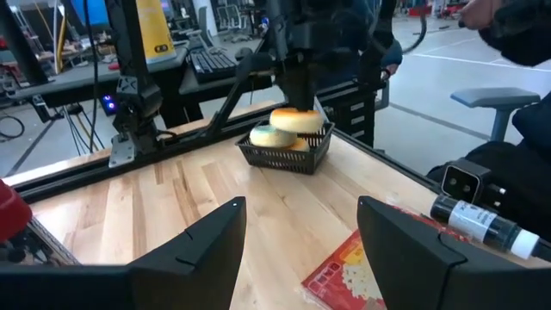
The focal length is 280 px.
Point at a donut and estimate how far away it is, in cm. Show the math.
Location: (291, 120)
Opposite edges: (270, 117), (322, 123)
Apparent span = √((322 - 270)² + (123 - 117)²) = 52 px
True span ≈ 7.7 cm
Distance = focal length · true span / apparent span = 280 · 7.7 / 52 = 41.5 cm
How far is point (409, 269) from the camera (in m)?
0.073
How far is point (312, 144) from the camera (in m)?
0.540
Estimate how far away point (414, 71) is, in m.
3.761
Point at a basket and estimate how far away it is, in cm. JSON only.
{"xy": [297, 162], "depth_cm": 46.4}
